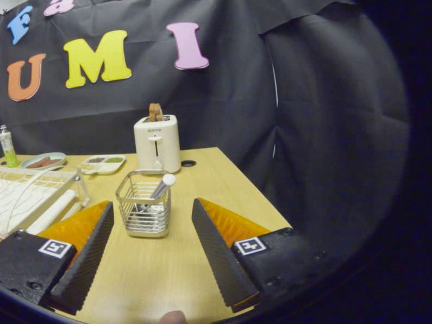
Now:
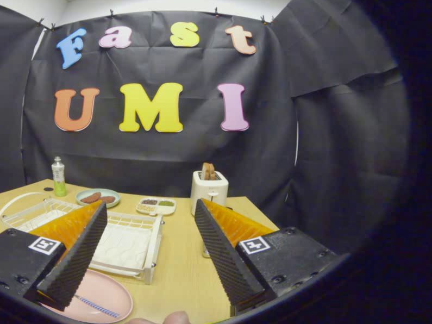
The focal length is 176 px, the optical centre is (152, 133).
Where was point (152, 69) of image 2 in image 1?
[95, 23]
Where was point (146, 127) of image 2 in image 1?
[93, 79]
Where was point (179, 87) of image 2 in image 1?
[123, 33]
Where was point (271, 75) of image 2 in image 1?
[231, 13]
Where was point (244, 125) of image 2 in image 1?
[203, 62]
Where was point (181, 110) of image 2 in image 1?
[128, 55]
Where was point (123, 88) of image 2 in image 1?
[66, 46]
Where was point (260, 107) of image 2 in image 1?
[222, 45]
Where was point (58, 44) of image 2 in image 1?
[9, 25]
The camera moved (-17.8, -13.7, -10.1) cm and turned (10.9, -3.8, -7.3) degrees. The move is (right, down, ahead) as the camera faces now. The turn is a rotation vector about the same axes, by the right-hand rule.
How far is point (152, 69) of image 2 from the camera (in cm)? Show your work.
Match in image 1: (95, 23)
Lens distortion: too large to triangulate
Depth by eye: about 95.3 cm
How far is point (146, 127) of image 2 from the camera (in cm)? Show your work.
Match in image 1: (93, 79)
Lens distortion: too large to triangulate
Depth by eye: about 94.1 cm
